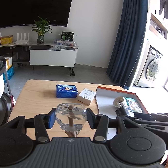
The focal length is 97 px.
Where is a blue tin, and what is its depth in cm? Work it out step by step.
Position in the image: (66, 91)
Edge pixels: (55, 91), (77, 91)
Size in pixels = 77 - 55 = 22 px
Real size: about 8.8 cm
Depth = focal length * real size / size in pixels = 97 * 8.8 / 22 = 38.8 cm
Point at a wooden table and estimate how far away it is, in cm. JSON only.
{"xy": [36, 101], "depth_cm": 35.2}
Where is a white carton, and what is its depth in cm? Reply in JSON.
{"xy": [87, 96], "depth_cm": 38.6}
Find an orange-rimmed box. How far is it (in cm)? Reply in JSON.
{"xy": [117, 91], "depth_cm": 42.8}
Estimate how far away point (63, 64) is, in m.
1.212
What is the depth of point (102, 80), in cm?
148.4
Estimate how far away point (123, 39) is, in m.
1.183
